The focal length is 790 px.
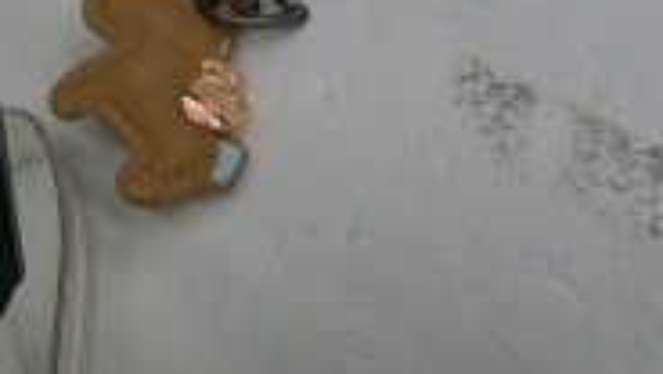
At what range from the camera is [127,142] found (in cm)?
15.6

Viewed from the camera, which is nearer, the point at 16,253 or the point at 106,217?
the point at 16,253

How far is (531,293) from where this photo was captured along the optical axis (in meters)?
0.147

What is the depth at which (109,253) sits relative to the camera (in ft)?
0.506

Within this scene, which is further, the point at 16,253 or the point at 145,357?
the point at 145,357

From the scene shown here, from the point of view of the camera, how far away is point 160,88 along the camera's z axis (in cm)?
16.0

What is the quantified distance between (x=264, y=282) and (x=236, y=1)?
0.220 ft

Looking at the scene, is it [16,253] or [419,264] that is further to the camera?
[419,264]

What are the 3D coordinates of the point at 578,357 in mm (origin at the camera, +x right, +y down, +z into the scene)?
(43, 29, 141)

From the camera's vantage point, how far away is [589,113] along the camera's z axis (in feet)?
0.542

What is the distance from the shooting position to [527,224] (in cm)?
15.4

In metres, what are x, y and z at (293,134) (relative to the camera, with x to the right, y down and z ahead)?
(-0.008, -0.011, 0.166)

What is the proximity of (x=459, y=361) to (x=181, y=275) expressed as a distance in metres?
0.053

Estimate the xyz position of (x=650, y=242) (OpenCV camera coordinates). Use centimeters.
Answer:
(6.0, 1.0, 15.1)

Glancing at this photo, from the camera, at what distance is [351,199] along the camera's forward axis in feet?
0.518

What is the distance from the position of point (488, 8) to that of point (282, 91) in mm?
52

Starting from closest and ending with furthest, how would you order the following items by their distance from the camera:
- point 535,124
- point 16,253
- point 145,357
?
1. point 16,253
2. point 145,357
3. point 535,124

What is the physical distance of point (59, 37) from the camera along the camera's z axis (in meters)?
0.181

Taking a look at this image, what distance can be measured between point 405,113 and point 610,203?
4.4cm

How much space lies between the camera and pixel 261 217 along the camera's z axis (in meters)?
0.157

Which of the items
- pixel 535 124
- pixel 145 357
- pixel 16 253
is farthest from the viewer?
pixel 535 124

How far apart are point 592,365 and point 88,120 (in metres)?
0.112

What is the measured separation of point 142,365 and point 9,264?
2.13 inches
